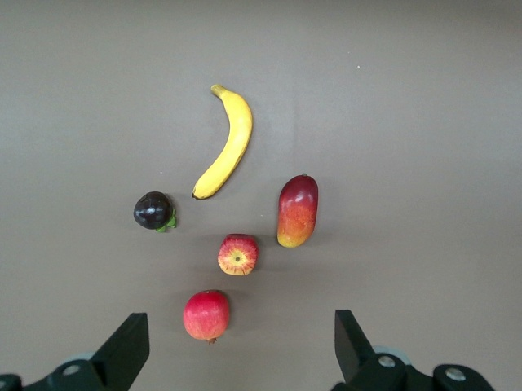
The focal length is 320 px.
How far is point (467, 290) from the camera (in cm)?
56.0
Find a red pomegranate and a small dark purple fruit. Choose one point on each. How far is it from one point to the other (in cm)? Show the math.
Red pomegranate: pixel (205, 314), depth: about 50.6 cm
Small dark purple fruit: pixel (153, 210), depth: about 49.9 cm
Offset in the image plane: about 18.6 cm
Depth offset = 50.6 - 49.9 = 0.7 cm
Straight-line distance = sqrt(offset in the image plane^2 + depth offset^2) = sqrt(18.6^2 + 0.7^2) = 18.6 cm
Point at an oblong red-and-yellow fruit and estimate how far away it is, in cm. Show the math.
Pixel: (298, 210)
Edge pixels: (295, 247), (300, 175)
Span in pixels = sqrt((300 - 295)^2 + (247 - 175)^2) = 72 px
Physical span: about 11.6 cm
Distance from the camera = focal length * physical span / span in pixels = 320 * 11.6 / 72 = 51.6 cm
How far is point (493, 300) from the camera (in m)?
0.561
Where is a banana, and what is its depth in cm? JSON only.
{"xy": [227, 146], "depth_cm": 51.1}
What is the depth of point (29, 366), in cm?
59.2
